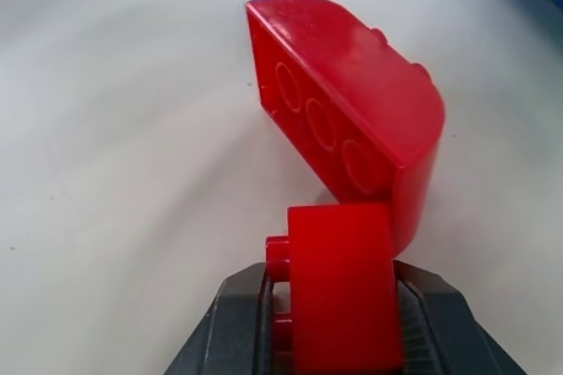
Tell me if the larger red block would slide into a 1.4 centimeters opening without touching the sides.
No.

Can you tell how far the small red brick is from the camera? Reply in plain English.
Depth: 8.3 centimeters.

